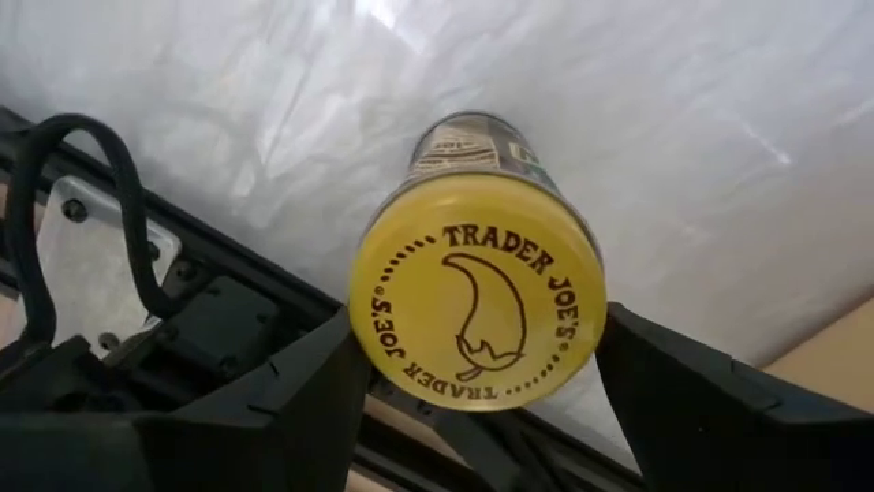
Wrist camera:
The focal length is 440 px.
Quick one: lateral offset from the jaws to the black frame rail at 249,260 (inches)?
3.7 to the left
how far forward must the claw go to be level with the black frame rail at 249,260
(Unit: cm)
8.5
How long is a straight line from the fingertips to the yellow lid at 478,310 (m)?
0.030
